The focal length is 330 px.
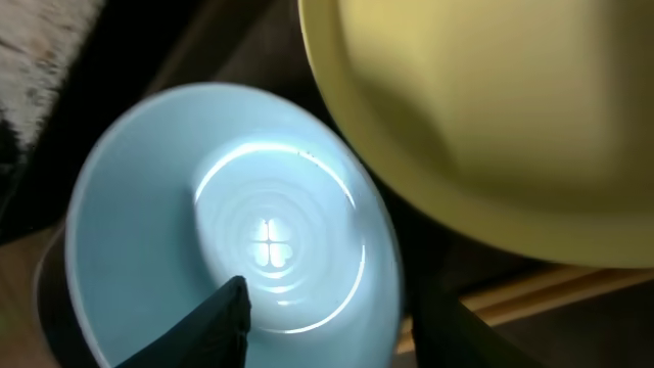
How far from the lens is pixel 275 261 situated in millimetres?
142

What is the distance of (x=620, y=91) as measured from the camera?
0.111 m

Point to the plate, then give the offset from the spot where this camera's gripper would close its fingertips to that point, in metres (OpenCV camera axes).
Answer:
(491, 112), offset (0.062, -0.060, 0.027)

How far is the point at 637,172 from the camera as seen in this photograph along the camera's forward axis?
0.365ft

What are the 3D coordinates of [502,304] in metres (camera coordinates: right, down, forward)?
(0.068, 0.046, 0.126)

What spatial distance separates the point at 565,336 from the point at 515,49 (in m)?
0.107

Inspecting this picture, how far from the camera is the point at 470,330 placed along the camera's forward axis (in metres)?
0.068

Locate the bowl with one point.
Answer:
[153, 235]

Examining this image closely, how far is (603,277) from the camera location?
0.116m

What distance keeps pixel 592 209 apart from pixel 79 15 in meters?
0.244

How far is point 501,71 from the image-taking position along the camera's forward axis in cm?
12.0

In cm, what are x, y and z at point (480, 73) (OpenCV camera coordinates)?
(5.8, -4.0, 12.2)

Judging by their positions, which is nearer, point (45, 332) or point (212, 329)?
point (212, 329)

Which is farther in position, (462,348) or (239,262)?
(239,262)

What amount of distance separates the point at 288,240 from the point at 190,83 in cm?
8.7

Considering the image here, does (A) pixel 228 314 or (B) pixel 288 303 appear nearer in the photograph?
(A) pixel 228 314

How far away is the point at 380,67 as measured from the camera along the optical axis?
0.429 feet

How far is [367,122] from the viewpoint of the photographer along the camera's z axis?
132 mm

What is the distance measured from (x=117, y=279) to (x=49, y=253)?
90mm
